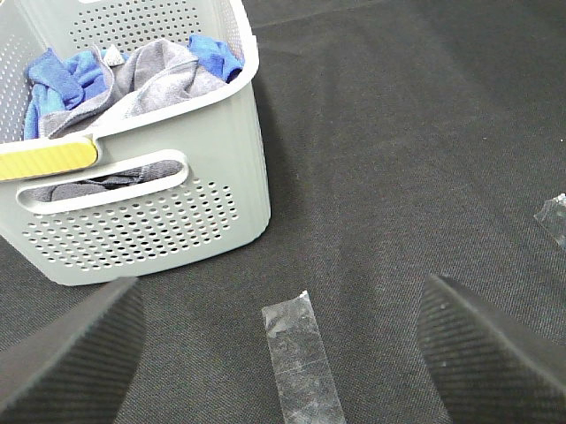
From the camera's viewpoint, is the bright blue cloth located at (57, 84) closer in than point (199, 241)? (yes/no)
No
